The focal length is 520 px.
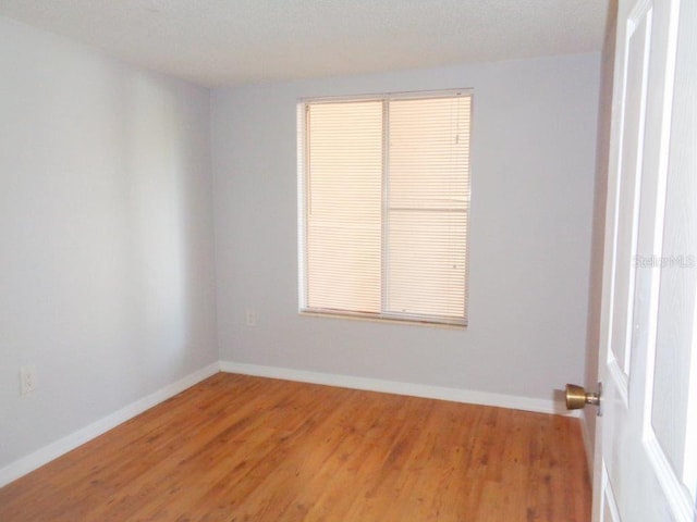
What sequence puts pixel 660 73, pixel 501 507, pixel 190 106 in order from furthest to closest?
pixel 190 106, pixel 501 507, pixel 660 73

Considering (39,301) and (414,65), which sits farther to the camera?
(414,65)

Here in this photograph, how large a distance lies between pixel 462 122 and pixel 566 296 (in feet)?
4.38

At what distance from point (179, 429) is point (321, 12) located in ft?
8.32

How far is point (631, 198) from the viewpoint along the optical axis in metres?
0.92

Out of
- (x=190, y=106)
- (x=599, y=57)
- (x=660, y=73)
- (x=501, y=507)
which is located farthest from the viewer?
(x=190, y=106)

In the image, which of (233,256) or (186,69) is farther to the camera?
(233,256)

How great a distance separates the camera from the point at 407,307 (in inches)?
150

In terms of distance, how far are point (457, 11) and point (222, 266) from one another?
267 centimetres

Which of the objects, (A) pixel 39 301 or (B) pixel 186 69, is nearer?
(A) pixel 39 301

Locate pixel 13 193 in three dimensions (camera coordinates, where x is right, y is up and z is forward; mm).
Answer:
(-1646, 335, 2559)

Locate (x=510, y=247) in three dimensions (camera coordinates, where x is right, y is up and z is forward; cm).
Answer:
(107, 9, 344)

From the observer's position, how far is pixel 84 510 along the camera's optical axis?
2385mm

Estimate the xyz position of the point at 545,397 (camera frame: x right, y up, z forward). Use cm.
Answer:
(131, -91, 348)

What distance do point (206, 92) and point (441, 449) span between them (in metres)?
3.08

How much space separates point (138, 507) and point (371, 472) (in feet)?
3.75

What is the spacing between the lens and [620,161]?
1.04 metres

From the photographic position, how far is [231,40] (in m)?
2.86

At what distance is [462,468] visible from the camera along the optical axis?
9.11 ft

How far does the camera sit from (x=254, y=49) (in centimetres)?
303

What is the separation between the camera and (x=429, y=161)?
3611mm

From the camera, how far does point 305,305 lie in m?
4.11

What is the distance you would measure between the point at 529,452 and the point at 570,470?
0.78 feet
